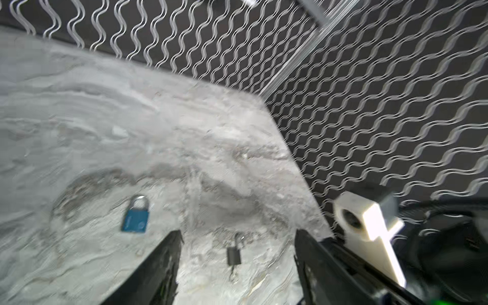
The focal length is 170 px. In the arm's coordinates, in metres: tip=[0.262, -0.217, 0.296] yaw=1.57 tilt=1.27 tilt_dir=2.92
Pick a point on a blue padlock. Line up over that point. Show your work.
Blue padlock: at (136, 215)
Going straight down, the gripper lands at: (133, 285)
Offset right in the picture ≈ -0.032 m
Offset up in the picture ≈ 0.090 m
Picture right, in the arm's axes = (cos(yaw), sin(yaw)) = (cos(1.57), sin(1.57)) = (0.001, 1.000)
Picture up, in the arm's axes = (-sin(yaw), cos(yaw)) = (-1.000, 0.001)
Move = offset right × picture right + offset up × picture up = -0.032 × (0.001, 1.000) + 0.090 × (-1.000, 0.001) = (-0.090, -0.032) m
Goal = tip + move = (0.262, -0.217) + (-0.090, -0.032) = (0.172, -0.249) m
Distance to move = √((-0.090)² + (-0.032)²) = 0.096 m
Lined up before moving (within 0.02 m)? 0.096 ≥ 0.02, so no
